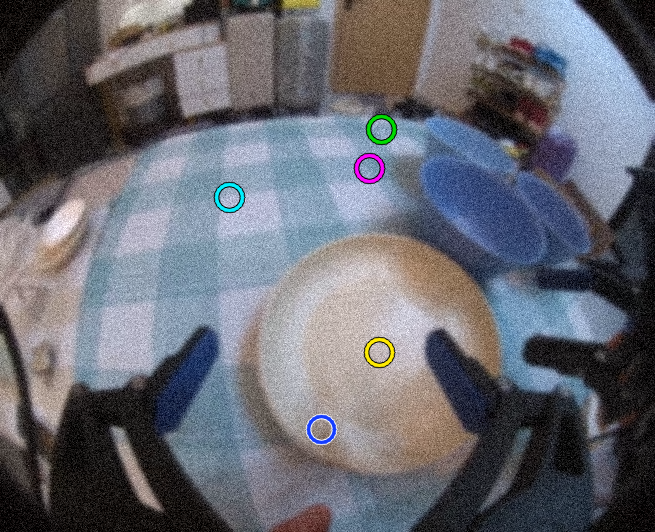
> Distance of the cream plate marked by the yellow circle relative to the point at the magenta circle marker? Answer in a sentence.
As the crow flies, the point at the magenta circle marker to the cream plate marked by the yellow circle is 289 mm.
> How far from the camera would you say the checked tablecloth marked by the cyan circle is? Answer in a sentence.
The camera sees the checked tablecloth marked by the cyan circle at a depth of 317 mm.
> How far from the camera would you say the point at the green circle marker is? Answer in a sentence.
Looking through the camera, the point at the green circle marker is about 487 mm away.
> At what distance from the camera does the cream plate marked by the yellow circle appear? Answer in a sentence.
From the lens, the cream plate marked by the yellow circle is about 196 mm away.
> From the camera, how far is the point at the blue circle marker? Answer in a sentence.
From the viewpoint of this photo, the point at the blue circle marker is 152 mm away.
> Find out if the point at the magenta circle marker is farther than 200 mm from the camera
yes
